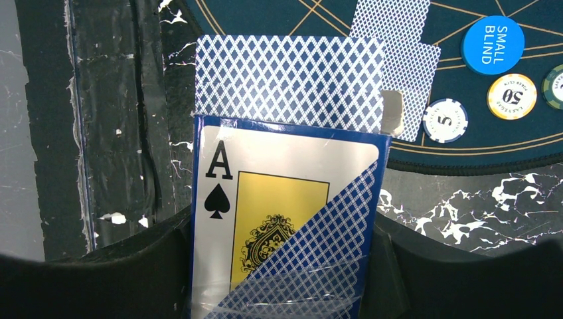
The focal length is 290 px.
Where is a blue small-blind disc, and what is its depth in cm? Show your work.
Position in the image: (493, 40)
Edge pixels: (462, 45), (524, 45)
Apparent size = 524 − 462 = 62 px
Real size ≈ 5.1 cm
Distance from the camera = focal length × real size / apparent size = 290 × 5.1 / 62 = 23.9 cm
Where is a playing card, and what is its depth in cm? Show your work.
Position in the image: (274, 169)
Edge pixels: (193, 216), (372, 224)
Apparent size = √((372 − 193)² + (224 − 216)²) = 179 px
Real size ≈ 6.1 cm
Distance from the camera = focal length × real size / apparent size = 290 × 6.1 / 179 = 9.9 cm
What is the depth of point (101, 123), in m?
0.295
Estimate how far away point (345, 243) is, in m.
0.096
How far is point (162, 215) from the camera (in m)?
0.297
